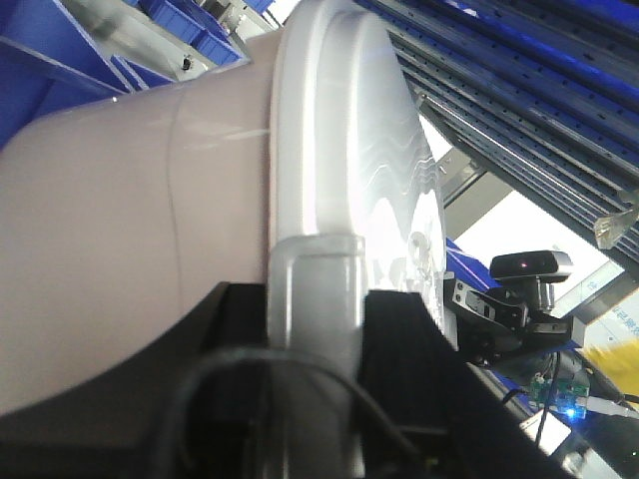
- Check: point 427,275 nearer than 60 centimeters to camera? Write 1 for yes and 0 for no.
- 1
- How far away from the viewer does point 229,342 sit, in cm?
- Roughly 9.3 centimeters
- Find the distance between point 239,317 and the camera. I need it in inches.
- Roughly 3.9 inches
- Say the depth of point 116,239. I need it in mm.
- Roughly 155 millimeters
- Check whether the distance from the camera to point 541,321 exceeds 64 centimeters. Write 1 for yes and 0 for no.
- 0
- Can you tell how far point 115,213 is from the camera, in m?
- Roughly 0.157 meters
